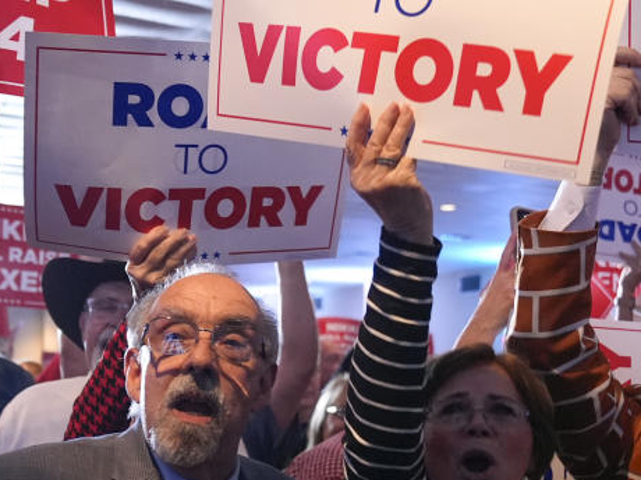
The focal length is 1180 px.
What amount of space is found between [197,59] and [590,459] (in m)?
1.24

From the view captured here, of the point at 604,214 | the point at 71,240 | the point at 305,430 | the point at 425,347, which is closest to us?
the point at 425,347

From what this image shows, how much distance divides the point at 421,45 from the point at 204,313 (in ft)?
1.87

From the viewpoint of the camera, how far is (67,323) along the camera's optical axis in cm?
384

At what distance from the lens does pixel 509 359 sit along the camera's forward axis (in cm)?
213

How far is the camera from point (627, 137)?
238 centimetres

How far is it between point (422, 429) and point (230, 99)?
0.64 m

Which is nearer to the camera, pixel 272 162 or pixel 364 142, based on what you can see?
pixel 364 142

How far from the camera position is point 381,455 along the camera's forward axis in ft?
5.93

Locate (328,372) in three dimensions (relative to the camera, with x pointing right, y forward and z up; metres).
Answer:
(0.05, 6.94, -0.78)

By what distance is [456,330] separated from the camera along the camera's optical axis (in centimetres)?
2462

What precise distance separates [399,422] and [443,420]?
11.3 inches

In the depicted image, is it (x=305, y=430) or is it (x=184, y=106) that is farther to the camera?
(x=305, y=430)

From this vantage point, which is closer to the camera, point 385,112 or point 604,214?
point 385,112

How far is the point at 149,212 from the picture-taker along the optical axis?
8.73ft

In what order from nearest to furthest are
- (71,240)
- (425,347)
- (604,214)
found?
1. (425,347)
2. (71,240)
3. (604,214)

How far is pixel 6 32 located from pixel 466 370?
141 cm

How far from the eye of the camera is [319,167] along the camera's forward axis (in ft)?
9.14

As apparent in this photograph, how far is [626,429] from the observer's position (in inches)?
85.6

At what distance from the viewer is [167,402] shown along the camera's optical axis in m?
1.93

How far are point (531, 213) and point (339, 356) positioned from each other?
4.77m

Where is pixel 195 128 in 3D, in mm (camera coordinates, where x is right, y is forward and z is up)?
(-267, 2673, 242)

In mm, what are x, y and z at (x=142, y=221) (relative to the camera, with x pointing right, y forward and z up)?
(-380, 2653, 37)
